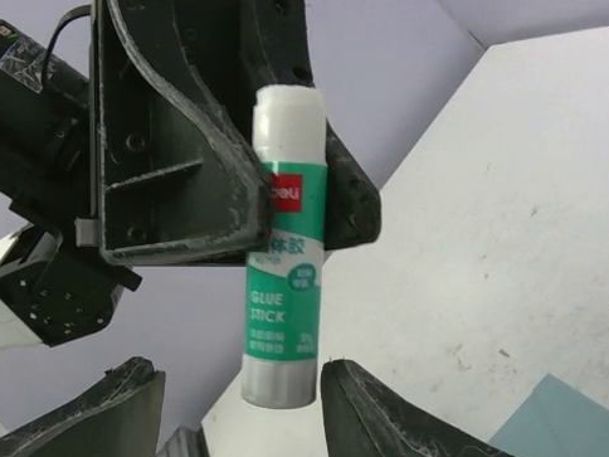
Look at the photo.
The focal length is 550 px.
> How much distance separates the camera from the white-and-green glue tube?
Roughly 0.132 metres from the viewpoint.
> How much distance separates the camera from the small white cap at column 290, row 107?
Roughly 0.125 metres from the viewpoint.
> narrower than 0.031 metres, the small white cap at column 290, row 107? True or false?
True
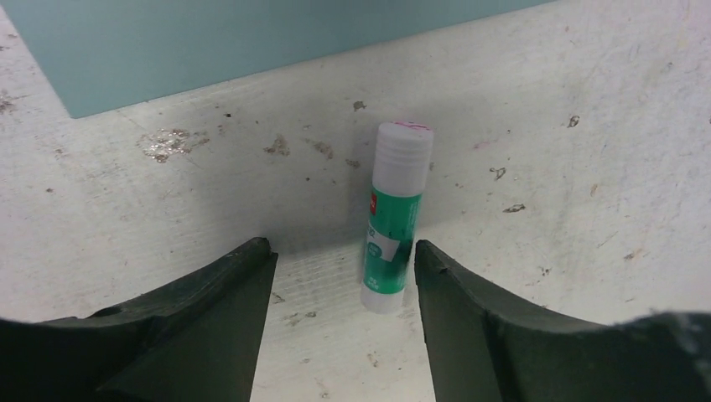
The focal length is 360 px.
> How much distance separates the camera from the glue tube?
Roughly 0.123 metres from the viewpoint.
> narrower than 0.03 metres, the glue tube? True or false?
True
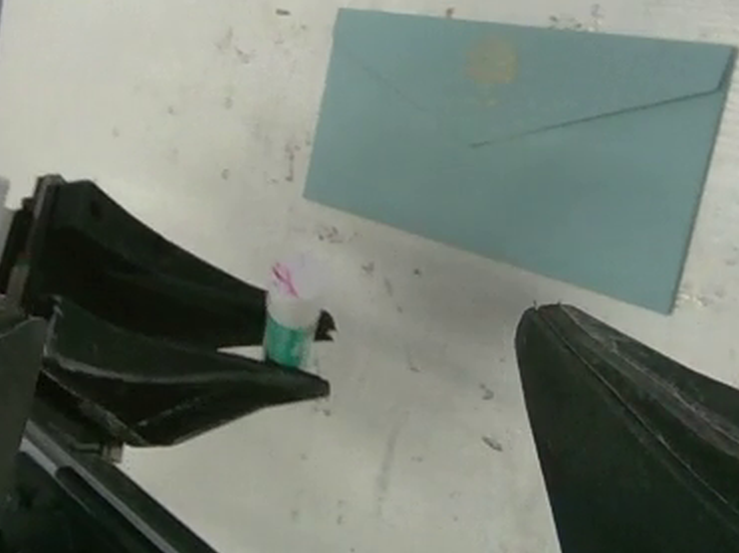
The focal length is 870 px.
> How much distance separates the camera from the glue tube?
Roughly 0.336 metres from the viewpoint.
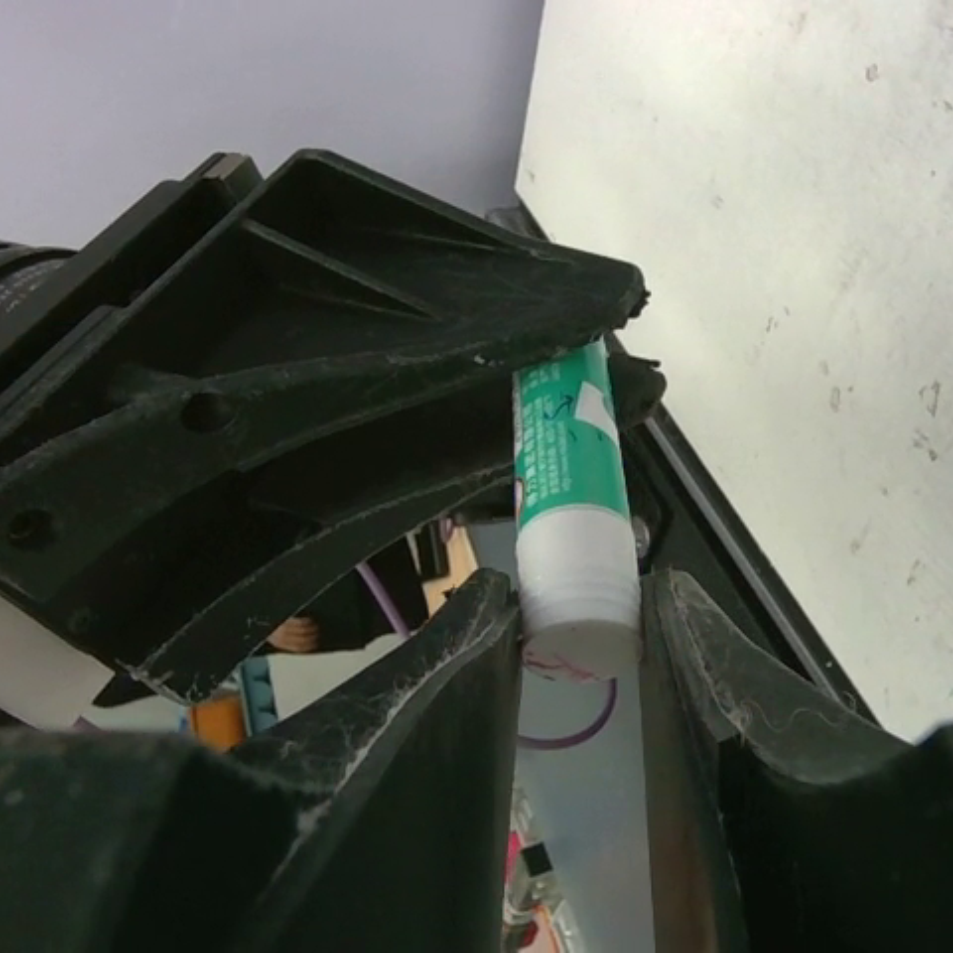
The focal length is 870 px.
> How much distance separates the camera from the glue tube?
Roughly 0.133 metres from the viewpoint.
